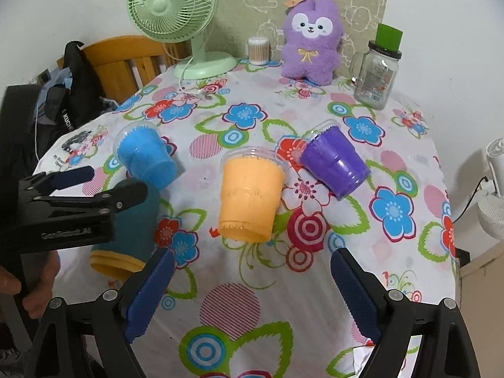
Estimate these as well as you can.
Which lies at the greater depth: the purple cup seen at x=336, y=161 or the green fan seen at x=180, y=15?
That's the green fan.
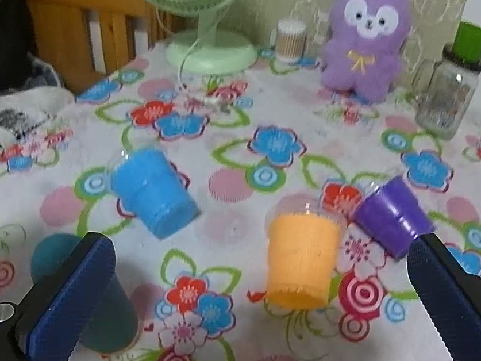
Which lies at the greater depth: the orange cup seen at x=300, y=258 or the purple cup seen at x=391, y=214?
That's the purple cup.
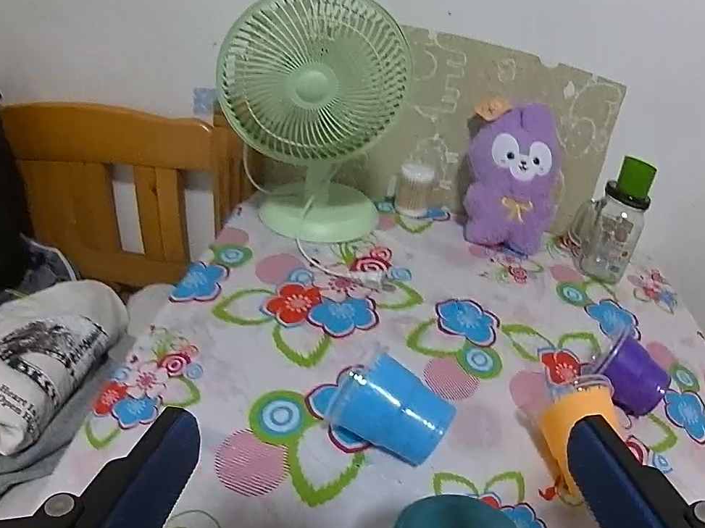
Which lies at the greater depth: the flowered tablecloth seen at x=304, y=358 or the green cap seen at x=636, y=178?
That's the green cap.
